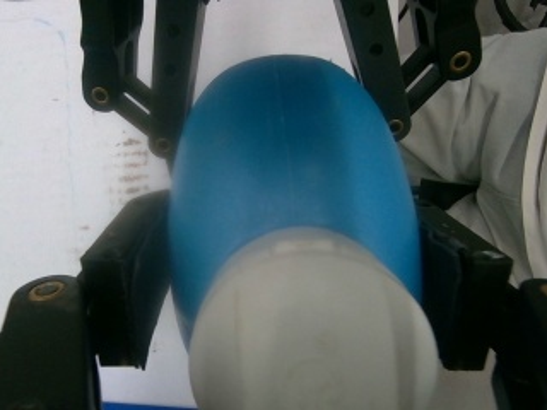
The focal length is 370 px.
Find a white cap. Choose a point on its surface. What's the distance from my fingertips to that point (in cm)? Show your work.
Where the fingertips would meet: at (271, 229), depth ≈ 11.4 cm
White cap: at (313, 340), depth ≈ 5.8 cm
Forward = object depth - fingertip depth = 5.8 - 11.4 = -5.6 cm
Right of the fingertips ≈ 0.2 cm
Down from the fingertips ≈ 1.4 cm
Distance = sqrt(forward^2 + right^2 + down^2) = sqrt((-5.6)^2 + 0.2^2 + 1.4^2) = 5.8 cm
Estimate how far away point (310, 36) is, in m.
0.323
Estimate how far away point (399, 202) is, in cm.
8.0
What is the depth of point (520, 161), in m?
0.403
